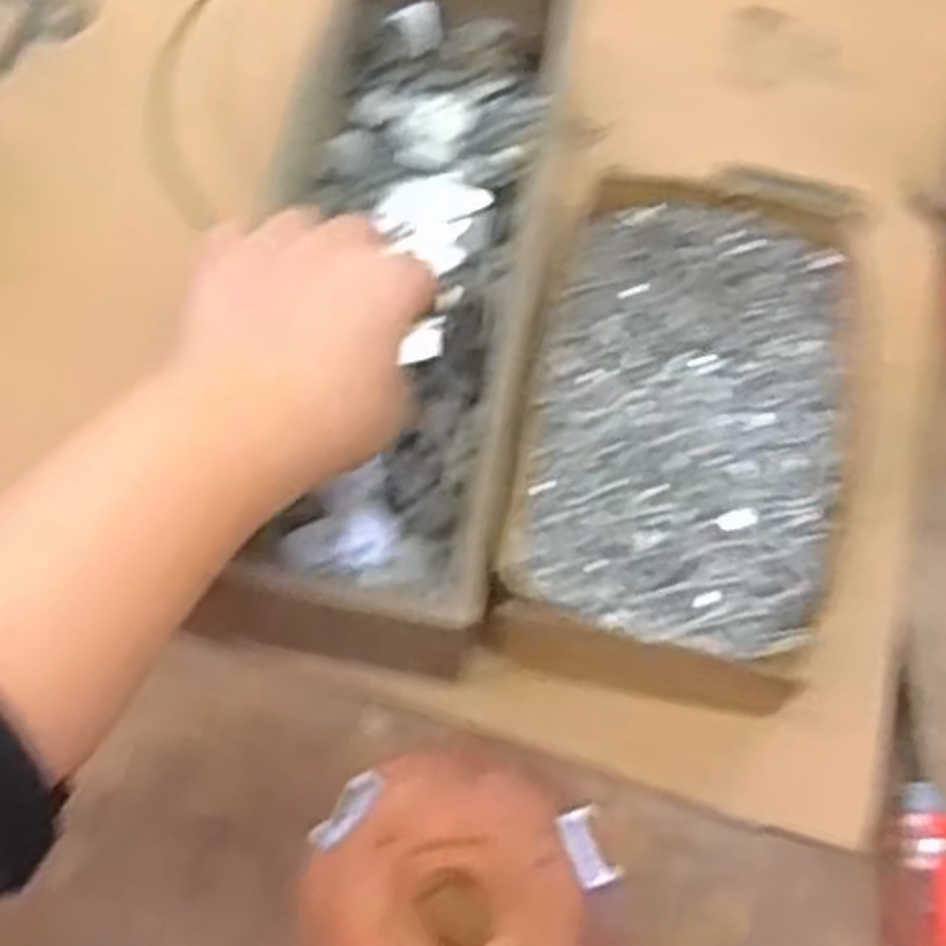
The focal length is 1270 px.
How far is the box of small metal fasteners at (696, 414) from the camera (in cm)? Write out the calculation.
Endpoints: (737, 179), (649, 692)
True size ≈ 18.1 cm
Size in pixels = √((737 − 649)² + (692 − 179)²) = 520 px
Depth = focal length × true size ÷ size in pixels = 1270 × 18.1 ÷ 520 = 44.2 cm
